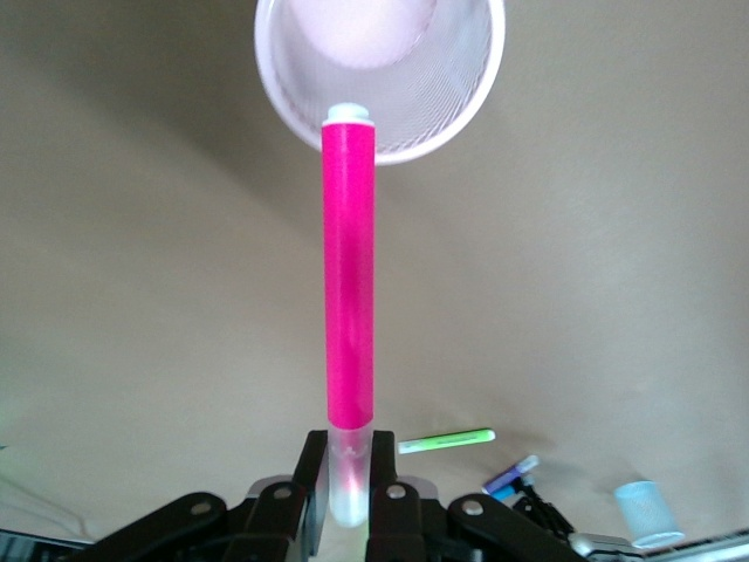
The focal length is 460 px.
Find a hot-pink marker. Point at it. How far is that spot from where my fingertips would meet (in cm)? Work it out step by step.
Where the fingertips would meet: at (349, 457), depth ~ 16.4 cm
Hot-pink marker: at (346, 129), depth ~ 11.7 cm
Forward = object depth - fingertip depth = 11.7 - 16.4 = -4.7 cm
Right of the fingertips ~ 0.2 cm
Down from the fingertips ~ -10.3 cm
Distance = sqrt(forward**2 + right**2 + down**2) = sqrt((-4.7)**2 + 0.2**2 + (-10.3)**2) = 11.3 cm
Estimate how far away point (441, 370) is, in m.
0.503
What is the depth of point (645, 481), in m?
0.870
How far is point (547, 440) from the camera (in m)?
0.678
